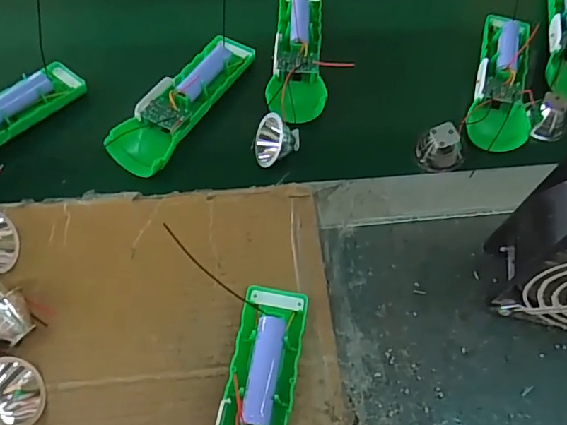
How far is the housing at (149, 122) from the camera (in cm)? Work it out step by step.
Edges: (241, 43), (120, 166)
Real size ~ 14.8 cm
Apparent size = sqrt((241 - 120)**2 + (166 - 43)**2) = 173 px
Focal length ~ 500 px
Distance = focal length * real size / apparent size = 500 * 14.8 / 173 = 42.8 cm
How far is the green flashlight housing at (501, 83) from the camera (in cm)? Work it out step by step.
Edges: (518, 20), (492, 152)
Real size ~ 12.1 cm
Apparent size = sqrt((518 - 492)**2 + (152 - 20)**2) = 135 px
Distance = focal length * real size / apparent size = 500 * 12.1 / 135 = 44.8 cm
